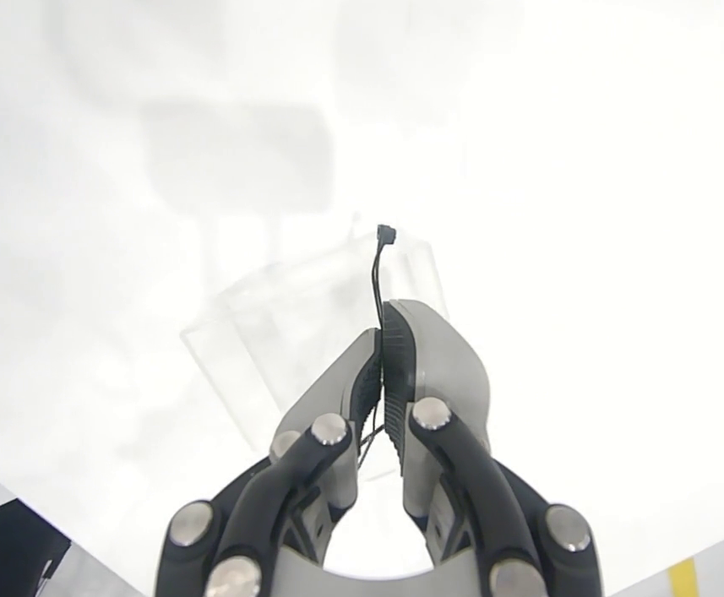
(1) Given the spot at column 721, row 203 and the spot at column 70, row 67, return the one closer to the camera.
Solution: The spot at column 70, row 67.
(2) Distance of the spot at column 618, row 564 relative to the spot at column 183, row 285?
Solution: 34.7 centimeters.
(3) How far from the camera would you say the spot at column 13, row 453 is?
Solution: 18.7 centimeters.
